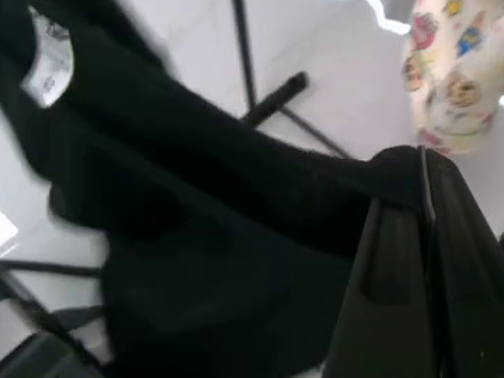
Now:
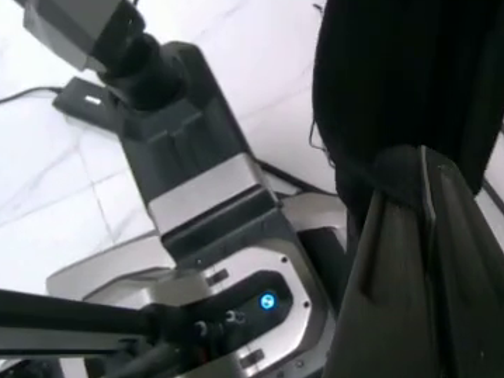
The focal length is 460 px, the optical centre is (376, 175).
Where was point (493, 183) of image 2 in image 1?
hidden
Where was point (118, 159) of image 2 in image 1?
out of view
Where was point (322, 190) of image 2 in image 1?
hidden
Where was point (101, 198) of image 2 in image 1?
out of view
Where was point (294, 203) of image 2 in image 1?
hidden
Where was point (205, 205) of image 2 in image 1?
out of view
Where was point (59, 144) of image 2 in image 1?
out of view
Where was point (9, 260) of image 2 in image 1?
out of view
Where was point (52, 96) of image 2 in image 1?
out of view
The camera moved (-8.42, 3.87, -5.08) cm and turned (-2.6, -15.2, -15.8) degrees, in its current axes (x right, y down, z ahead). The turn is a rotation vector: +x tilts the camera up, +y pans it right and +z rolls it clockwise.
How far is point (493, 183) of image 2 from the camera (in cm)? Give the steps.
In image 1: hidden, so can't triangulate
Depth ~ 115.4 cm
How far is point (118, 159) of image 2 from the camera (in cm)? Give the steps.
In image 1: out of view, so can't triangulate
Depth ~ 114.0 cm
